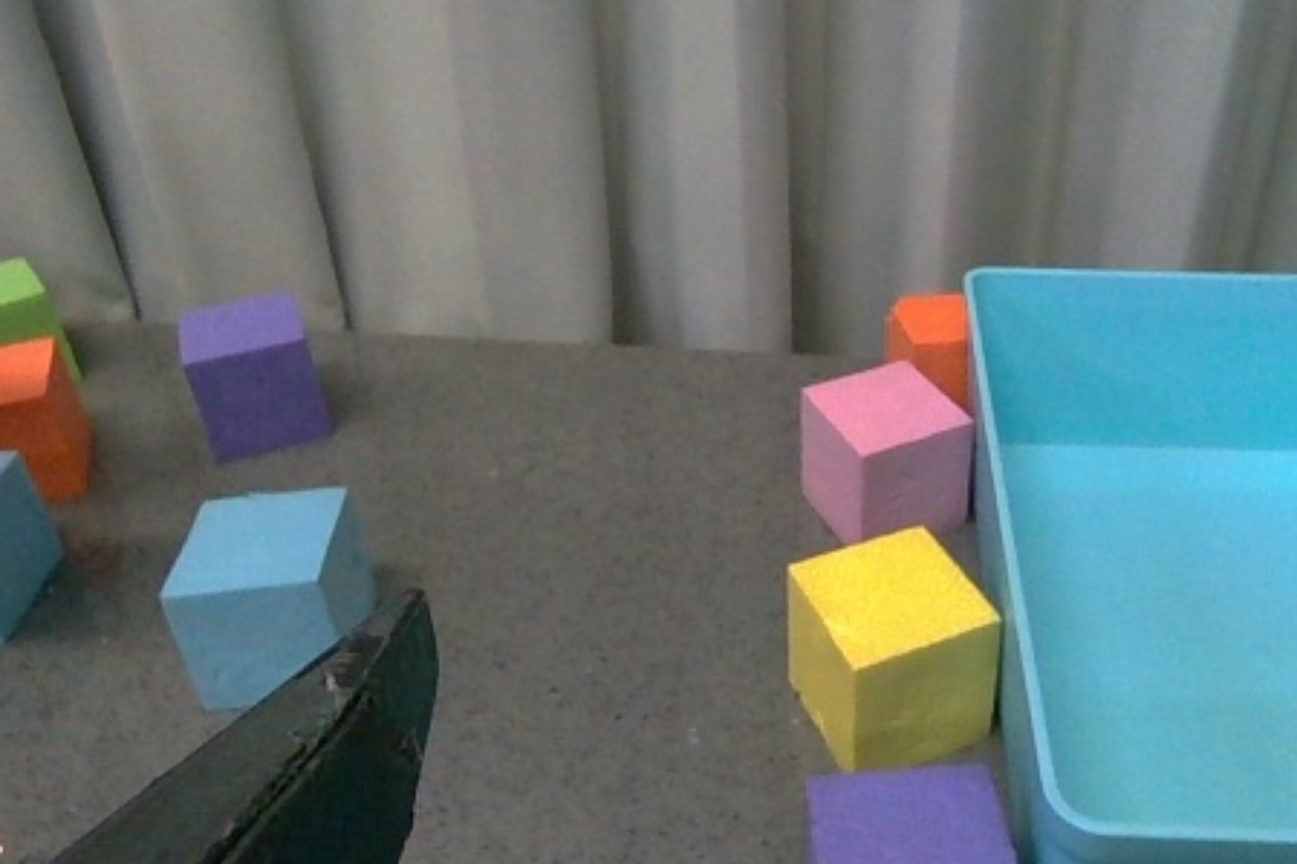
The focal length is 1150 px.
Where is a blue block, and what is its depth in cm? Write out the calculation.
Position in the image: (264, 588)
Opposite edges: (170, 626), (366, 548)
Size in the image = √((366 − 170)² + (626 − 548)²) = 211 px
Physical size ≈ 7.8 cm
Depth = focal length × physical size / size in the image = 1150 × 7.8 / 211 = 42.5 cm
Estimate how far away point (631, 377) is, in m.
0.676
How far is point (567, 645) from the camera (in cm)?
48.8
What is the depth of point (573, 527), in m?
0.557
